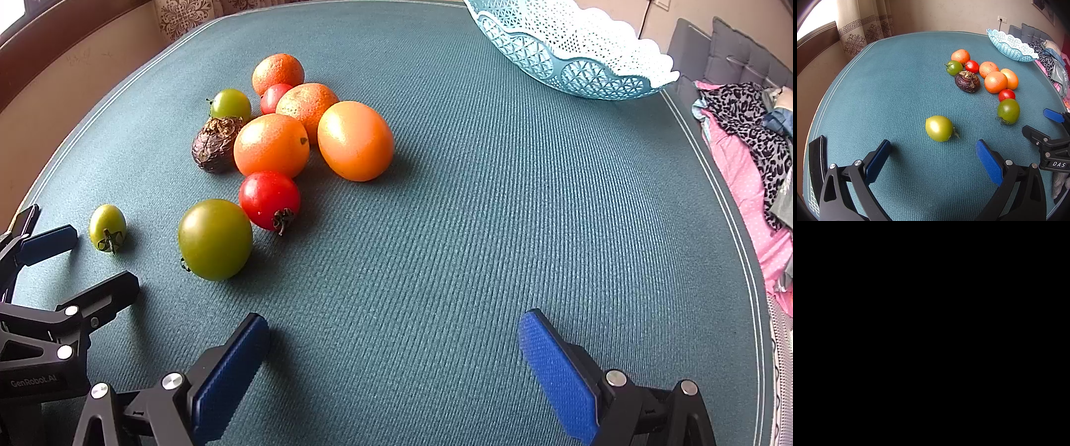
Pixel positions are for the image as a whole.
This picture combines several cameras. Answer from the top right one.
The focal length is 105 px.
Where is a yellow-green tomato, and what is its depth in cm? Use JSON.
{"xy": [938, 128], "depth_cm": 10.0}
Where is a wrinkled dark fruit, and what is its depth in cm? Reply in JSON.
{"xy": [967, 81], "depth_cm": 14.3}
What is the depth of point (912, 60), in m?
0.219
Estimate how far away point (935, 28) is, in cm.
107.2
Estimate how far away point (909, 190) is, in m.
0.083
